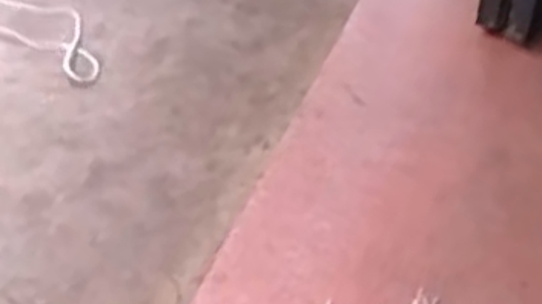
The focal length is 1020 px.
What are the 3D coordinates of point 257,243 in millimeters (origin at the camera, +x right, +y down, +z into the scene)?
(-17, 109, 1232)

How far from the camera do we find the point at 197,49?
152.6 centimetres

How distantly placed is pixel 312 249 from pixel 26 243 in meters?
0.35

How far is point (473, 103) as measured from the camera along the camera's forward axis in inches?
55.66

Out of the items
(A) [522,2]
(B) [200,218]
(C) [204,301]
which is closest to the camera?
(C) [204,301]

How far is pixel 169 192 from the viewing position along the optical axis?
4.305 feet

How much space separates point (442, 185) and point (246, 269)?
0.30m

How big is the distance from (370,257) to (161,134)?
0.34 meters

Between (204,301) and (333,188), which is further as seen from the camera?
(333,188)

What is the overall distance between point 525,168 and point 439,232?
6.89 inches

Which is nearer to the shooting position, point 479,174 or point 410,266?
point 410,266

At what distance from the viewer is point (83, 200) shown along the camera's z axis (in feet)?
4.31

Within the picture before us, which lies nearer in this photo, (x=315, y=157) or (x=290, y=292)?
(x=290, y=292)

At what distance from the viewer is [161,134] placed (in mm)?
1382

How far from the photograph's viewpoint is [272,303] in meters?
1.16

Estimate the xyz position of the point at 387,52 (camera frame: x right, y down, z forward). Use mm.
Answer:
(171, -145, 1488)

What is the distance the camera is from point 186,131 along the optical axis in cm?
138.2

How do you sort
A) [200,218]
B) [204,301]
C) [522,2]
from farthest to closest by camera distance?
[522,2]
[200,218]
[204,301]

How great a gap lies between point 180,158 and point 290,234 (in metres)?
0.20

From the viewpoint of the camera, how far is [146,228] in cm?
128.4

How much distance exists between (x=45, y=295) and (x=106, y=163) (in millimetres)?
228

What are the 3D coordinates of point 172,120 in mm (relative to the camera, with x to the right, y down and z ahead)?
(-135, -43, 1403)

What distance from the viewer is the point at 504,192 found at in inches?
51.42
